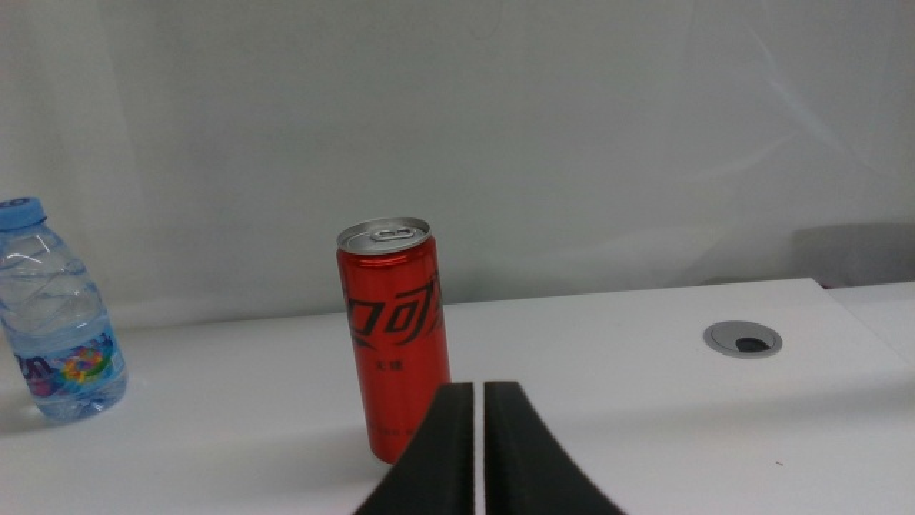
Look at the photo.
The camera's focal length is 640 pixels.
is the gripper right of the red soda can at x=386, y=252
yep
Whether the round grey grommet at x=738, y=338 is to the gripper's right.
yep
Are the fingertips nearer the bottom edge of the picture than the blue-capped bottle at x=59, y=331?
Yep.
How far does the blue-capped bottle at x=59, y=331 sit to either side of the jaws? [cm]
That's 28.4 centimeters left.
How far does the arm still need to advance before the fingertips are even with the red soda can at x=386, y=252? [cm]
I'd say 21.9 centimeters.
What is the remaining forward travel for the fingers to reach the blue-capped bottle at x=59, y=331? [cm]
30.5 centimeters ahead.
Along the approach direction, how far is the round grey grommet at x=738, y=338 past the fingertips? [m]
0.353 meters forward.
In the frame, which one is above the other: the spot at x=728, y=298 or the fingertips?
The spot at x=728, y=298 appears above the fingertips in the frame.
